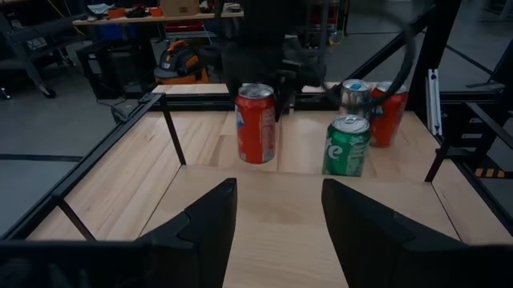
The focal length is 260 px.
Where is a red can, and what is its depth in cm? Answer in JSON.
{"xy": [255, 99], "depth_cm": 34.4}
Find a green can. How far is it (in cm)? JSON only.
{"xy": [348, 135], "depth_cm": 37.4}
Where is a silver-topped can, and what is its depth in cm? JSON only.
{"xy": [355, 93], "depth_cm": 47.5}
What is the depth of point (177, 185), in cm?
41.2
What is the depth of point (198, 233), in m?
0.06
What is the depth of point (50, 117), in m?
2.60
